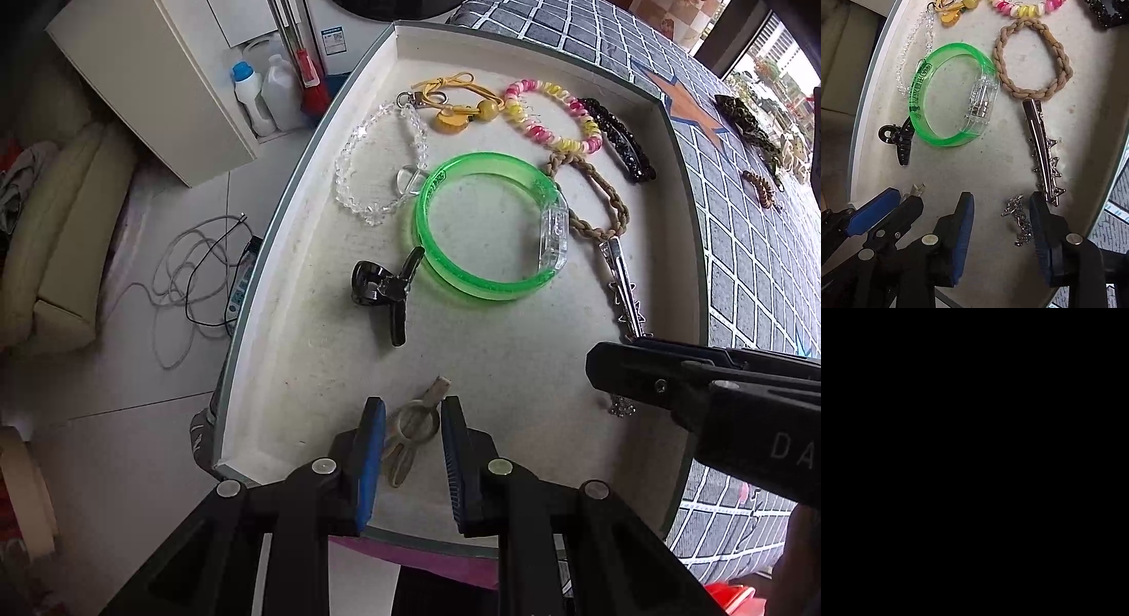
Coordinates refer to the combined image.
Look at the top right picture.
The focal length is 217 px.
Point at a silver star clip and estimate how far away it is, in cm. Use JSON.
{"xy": [1041, 151], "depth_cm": 12.4}
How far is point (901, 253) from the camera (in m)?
0.070
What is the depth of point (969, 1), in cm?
14.8
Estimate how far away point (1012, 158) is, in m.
0.140
